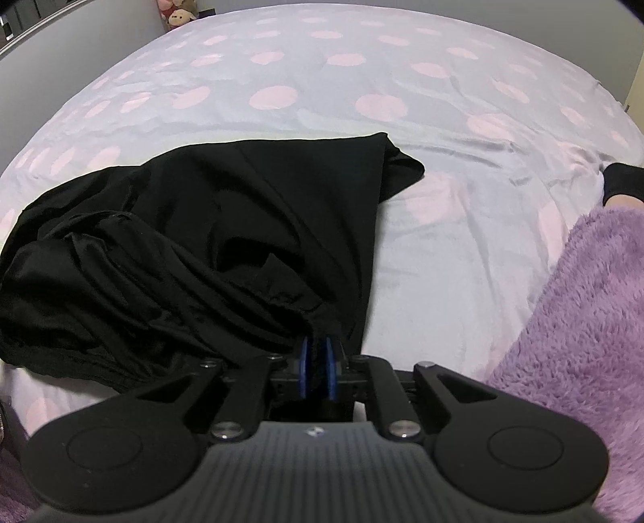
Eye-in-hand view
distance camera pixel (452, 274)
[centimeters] about 22cm
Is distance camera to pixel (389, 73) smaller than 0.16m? no
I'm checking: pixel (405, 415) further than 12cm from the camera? no
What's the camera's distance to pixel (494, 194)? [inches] about 10in
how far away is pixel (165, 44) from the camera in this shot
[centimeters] about 68cm
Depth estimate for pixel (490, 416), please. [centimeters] about 6cm
